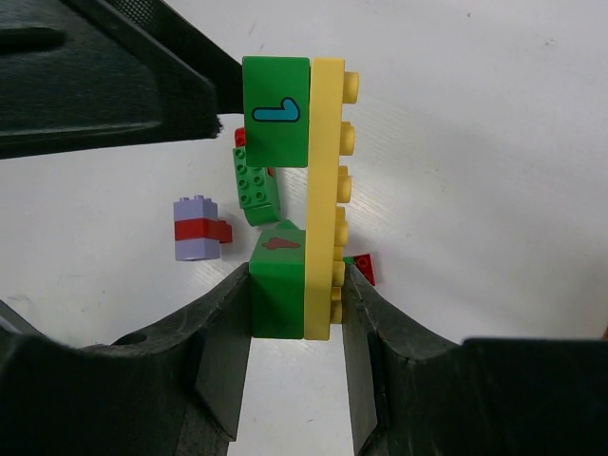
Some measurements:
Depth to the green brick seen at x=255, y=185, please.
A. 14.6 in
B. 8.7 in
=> A. 14.6 in
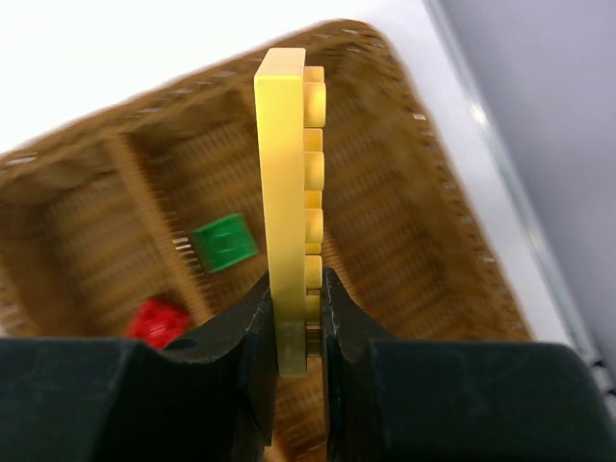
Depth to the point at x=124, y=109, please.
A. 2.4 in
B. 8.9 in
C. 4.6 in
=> B. 8.9 in
